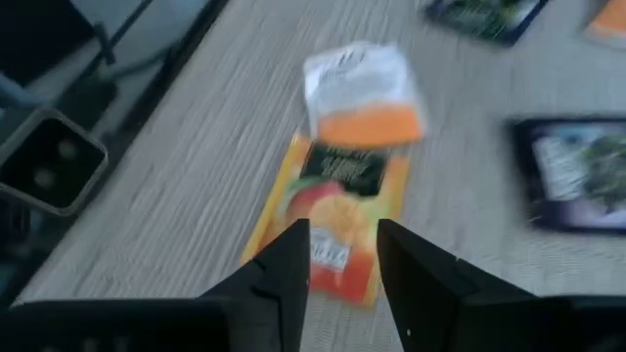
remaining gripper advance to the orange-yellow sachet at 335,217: 0.042 metres
